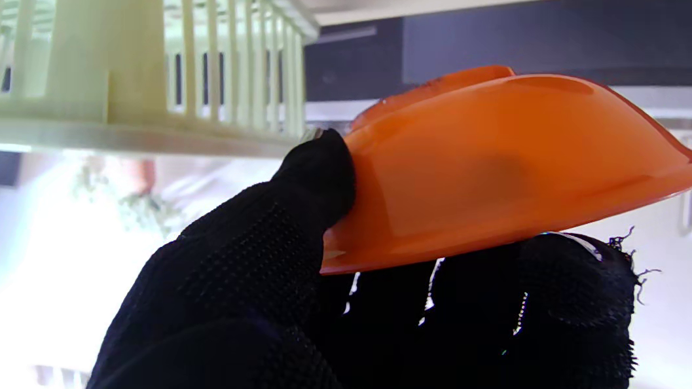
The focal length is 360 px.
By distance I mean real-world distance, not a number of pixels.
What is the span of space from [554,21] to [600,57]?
67mm

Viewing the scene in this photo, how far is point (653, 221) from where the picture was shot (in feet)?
1.335

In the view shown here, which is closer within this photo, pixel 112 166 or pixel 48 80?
pixel 48 80

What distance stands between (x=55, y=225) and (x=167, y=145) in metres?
0.856

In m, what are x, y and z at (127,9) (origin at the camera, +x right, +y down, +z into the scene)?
(-0.101, -0.085, 0.161)

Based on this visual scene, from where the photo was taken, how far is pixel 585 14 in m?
0.414

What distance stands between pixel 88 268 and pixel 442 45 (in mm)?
859

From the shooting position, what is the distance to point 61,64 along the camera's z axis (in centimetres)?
15.2

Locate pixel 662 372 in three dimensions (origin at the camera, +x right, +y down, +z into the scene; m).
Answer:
(0.365, 0.206, 0.417)

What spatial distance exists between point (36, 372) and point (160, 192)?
589mm

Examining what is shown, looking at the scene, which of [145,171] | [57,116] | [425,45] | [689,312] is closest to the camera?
[57,116]

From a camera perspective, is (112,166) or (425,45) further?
(112,166)

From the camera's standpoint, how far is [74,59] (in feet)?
0.501

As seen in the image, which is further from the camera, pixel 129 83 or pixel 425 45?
pixel 425 45

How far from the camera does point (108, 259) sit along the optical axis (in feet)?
2.583

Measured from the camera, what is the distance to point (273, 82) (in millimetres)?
297

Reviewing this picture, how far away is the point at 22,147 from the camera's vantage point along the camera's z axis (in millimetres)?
149

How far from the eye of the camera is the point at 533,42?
17.49 inches

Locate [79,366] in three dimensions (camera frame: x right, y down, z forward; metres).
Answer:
(-0.629, 0.405, 0.834)

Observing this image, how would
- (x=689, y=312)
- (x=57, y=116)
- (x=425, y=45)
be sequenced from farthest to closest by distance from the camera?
1. (x=425, y=45)
2. (x=689, y=312)
3. (x=57, y=116)

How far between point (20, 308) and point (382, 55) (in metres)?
1.020

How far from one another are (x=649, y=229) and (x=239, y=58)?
0.469 meters

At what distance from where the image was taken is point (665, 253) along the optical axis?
0.405 m
